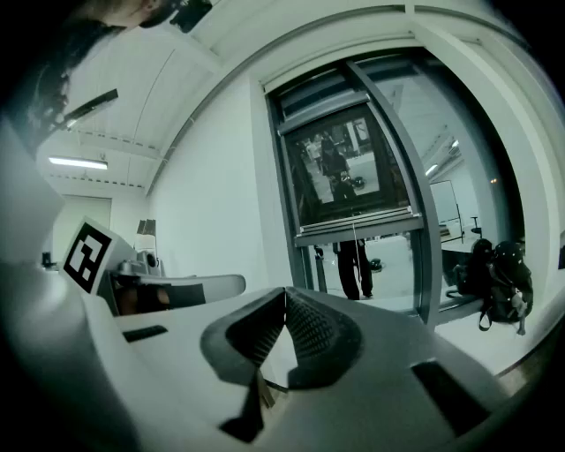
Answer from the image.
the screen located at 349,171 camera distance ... 70.0 centimeters
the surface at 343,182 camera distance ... 71.6 centimeters
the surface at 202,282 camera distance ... 10.4 centimeters
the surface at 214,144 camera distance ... 90.4 centimeters
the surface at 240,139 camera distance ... 74.5 centimeters
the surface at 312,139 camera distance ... 81.1 centimeters
